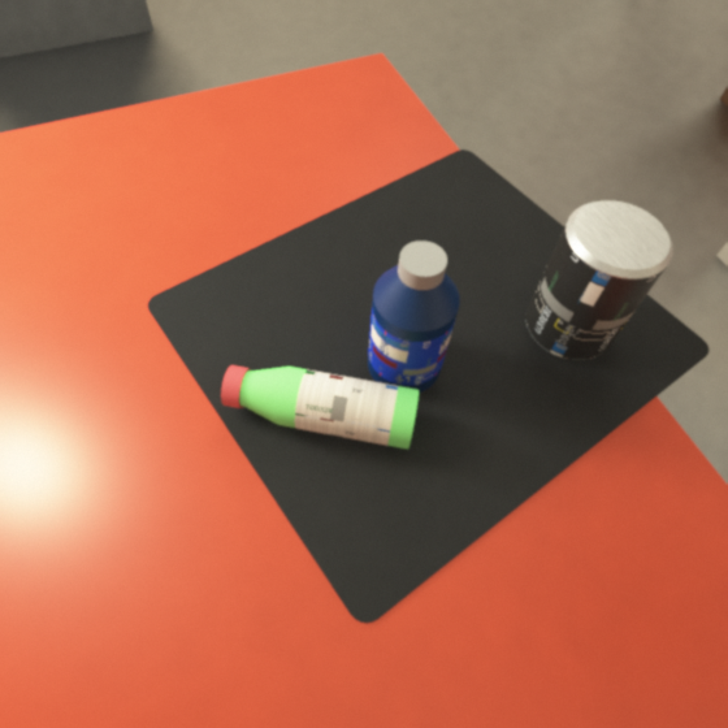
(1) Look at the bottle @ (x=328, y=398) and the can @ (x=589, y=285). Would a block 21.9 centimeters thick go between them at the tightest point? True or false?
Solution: false
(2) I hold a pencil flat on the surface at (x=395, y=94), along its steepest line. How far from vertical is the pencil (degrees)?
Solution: 90 deg
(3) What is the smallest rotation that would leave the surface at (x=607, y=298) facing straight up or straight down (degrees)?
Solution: 90 deg
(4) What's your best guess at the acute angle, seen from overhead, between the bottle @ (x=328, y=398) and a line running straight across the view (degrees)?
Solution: 11 deg
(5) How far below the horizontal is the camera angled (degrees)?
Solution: 58 deg
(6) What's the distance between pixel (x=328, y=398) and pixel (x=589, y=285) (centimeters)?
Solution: 19.8 centimeters
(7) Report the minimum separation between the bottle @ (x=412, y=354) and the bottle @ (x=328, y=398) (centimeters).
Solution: 0.9 centimeters
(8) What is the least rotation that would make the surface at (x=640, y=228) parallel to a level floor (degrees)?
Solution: 0 deg
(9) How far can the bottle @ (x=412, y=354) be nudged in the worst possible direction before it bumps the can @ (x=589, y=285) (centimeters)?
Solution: 8.1 centimeters
